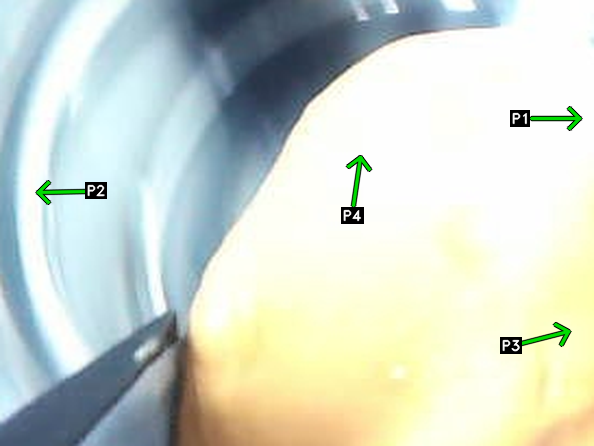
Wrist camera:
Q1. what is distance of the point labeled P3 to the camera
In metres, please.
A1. 0.102 m.

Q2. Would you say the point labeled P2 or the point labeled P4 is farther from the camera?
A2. The point labeled P2.

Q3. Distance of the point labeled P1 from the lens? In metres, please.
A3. 0.113 m.

